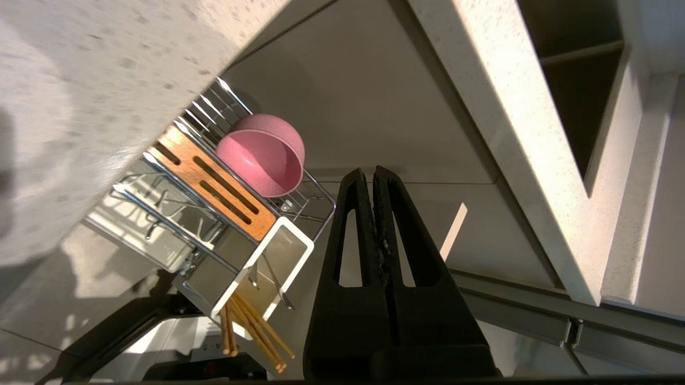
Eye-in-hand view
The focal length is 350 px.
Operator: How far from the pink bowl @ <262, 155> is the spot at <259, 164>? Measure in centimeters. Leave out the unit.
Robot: 1.4
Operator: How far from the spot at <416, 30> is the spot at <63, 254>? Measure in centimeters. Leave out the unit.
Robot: 93.8
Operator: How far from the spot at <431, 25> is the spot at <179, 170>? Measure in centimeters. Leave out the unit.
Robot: 31.3
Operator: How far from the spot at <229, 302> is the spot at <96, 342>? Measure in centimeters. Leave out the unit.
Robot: 62.9
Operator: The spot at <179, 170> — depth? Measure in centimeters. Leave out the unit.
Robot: 40.9
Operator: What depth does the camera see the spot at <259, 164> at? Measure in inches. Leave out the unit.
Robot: 19.4
